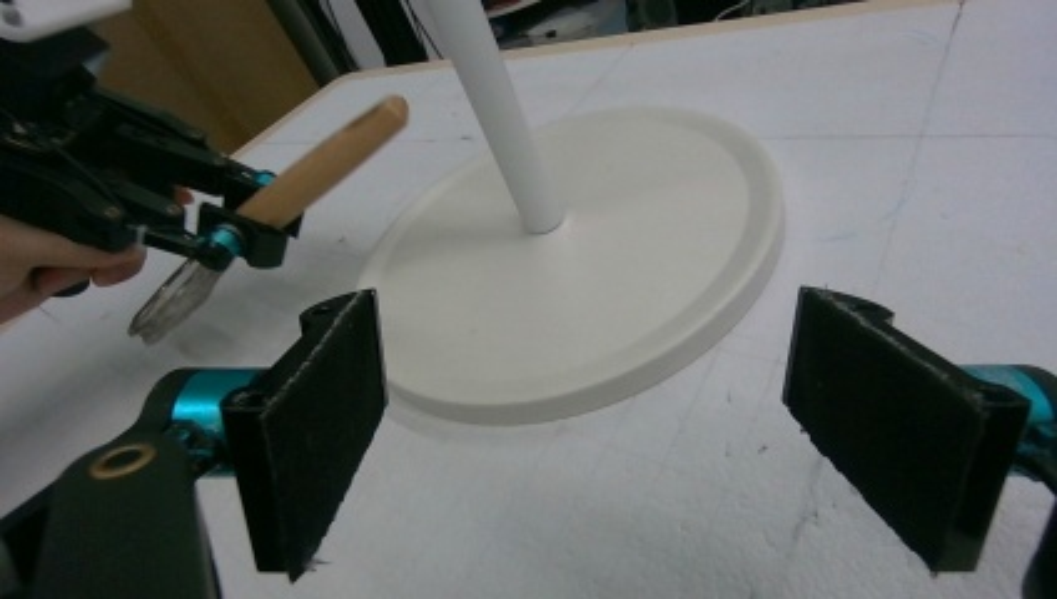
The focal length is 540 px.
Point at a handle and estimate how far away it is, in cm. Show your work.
Pixel: (330, 158)
Edge pixels: (315, 148), (340, 179)
Span in the image = sqrt((340 - 315)^2 + (179 - 148)^2) = 40 px
Actual span ≈ 1.7 cm
Distance from the camera = focal length * actual span / span in the image = 540 * 1.7 / 40 = 22.9 cm
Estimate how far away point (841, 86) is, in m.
0.271
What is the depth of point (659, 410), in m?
0.178
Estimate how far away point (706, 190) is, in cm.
23.0
